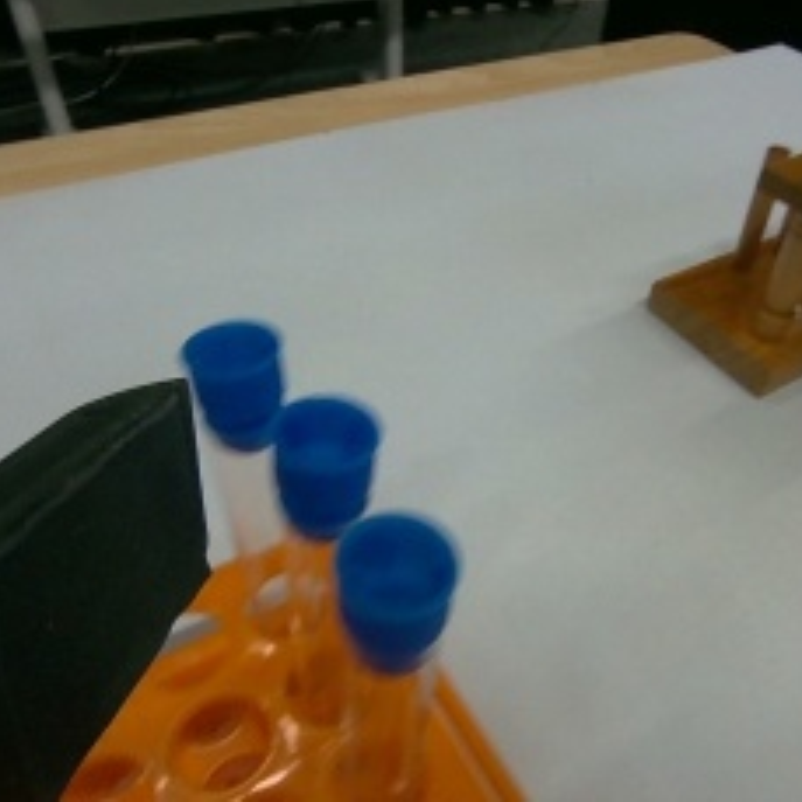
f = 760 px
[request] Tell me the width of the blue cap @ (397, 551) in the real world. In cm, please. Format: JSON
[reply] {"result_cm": 1.4}
